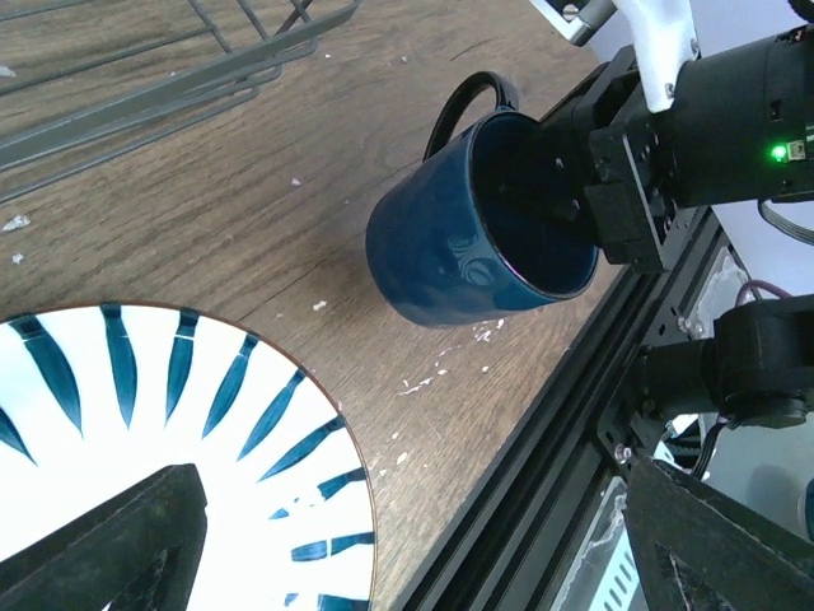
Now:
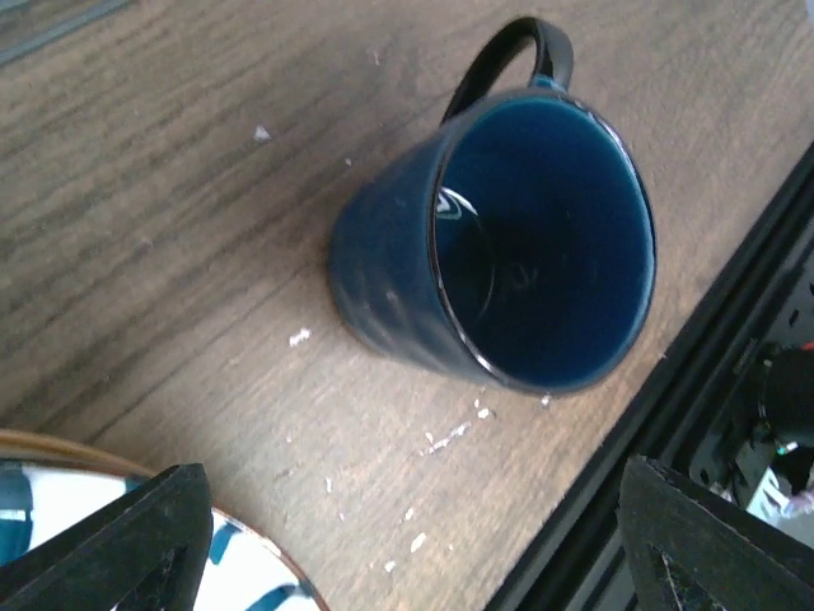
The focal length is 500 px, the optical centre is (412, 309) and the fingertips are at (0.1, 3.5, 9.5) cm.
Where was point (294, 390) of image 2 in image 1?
[316, 339]
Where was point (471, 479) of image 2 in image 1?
[436, 417]
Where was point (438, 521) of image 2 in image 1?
[415, 444]
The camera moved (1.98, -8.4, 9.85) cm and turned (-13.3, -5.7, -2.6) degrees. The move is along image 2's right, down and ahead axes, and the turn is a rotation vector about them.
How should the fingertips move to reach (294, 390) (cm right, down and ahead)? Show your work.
Match in image 1: (316, 339)
Lens distortion: small
Corrected for the turn = (316, 339) rotated by (13.3, 5.7, 2.6) degrees = (367, 219)
Disparity in y = 219 - 390 = -171 px
Pixels from centre = 219 - 309 = -90 px
Depth = (focal length * move down - pixels from centre * move ahead) / disparity = (500 * (-8.4) - (-90) * 9.85) / (-171) = (-4200 - (-886.5)) / (-171) = -3313.5 / (-171) = 19.4 cm
Right of the camera = (x - centre x) * depth / focal length = (294 - 412) * 19.4 / 500 = -4.6 cm
Down from the camera = (y - centre y) * depth / focal length = (390 - 309) * 19.4 / 500 = 3.1 cm
Offset = (right, down, depth) - fingertips = (-4.6, 3.1, 19.4) - (0.1, 3.5, 9.5) = (-4.7, -0.4, 9.9) cm
Is that point where the fingertips would close? no
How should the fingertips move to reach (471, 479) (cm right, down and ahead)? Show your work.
Match in image 1: (436, 417)
Lens distortion: small
Corrected for the turn = (436, 417) rotated by (13.3, 5.7, 2.6) degrees = (483, 302)
Disparity in y = 302 - 479 = -177 px
Pixels from centre = 302 - 309 = -7 px
Depth = (focal length * move down - pixels from centre * move ahead) / disparity = (500 * (-8.4) - (-7) * 9.85) / (-177) = (-4200 - (-68.95)) / (-177) = -4131.05 / (-177) = 23.3 cm
Right of the camera = (x - centre x) * depth / focal length = (471 - 412) * 23.3 / 500 = 2.7 cm
Down from the camera = (y - centre y) * depth / focal length = (479 - 309) * 23.3 / 500 = 7.9 cm
Offset = (right, down, depth) - fingertips = (2.7, 7.9, 23.3) - (0.1, 3.5, 9.5) = (2.6, 4.4, 13.8) cm
Is that point where the fingertips would close? no
